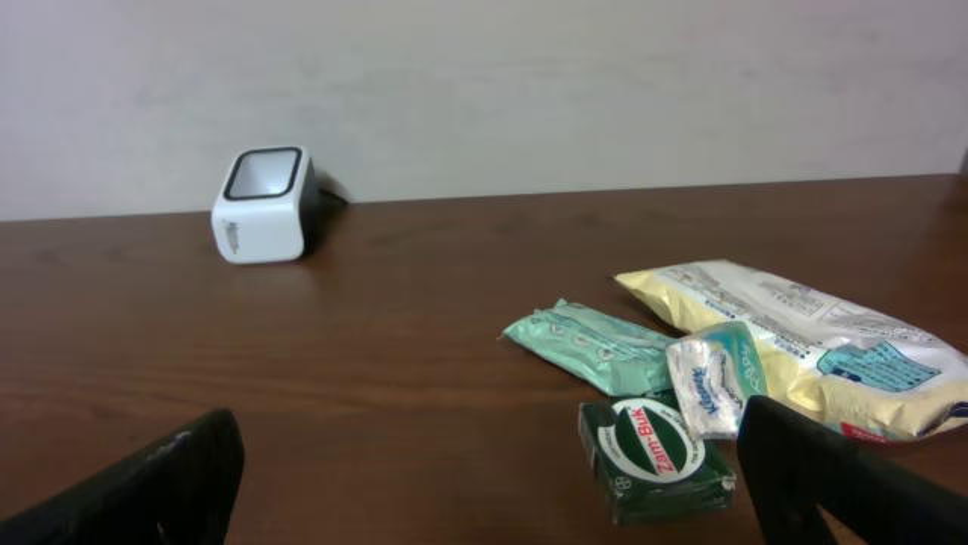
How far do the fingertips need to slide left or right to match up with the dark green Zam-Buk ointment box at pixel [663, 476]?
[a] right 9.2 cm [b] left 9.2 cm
a
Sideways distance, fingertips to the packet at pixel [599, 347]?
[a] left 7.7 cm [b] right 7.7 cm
b
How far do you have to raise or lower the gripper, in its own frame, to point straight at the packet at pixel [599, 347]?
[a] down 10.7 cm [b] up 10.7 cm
a
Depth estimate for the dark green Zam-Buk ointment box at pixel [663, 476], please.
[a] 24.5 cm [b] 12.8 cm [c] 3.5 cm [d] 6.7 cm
a
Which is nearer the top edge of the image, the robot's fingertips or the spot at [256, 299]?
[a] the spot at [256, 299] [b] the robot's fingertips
a
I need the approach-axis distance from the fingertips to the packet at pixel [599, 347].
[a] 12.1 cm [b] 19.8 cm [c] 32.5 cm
b
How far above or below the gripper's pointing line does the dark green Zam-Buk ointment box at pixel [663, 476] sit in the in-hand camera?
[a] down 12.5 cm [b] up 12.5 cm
a
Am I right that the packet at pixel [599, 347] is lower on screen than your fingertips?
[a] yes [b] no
b
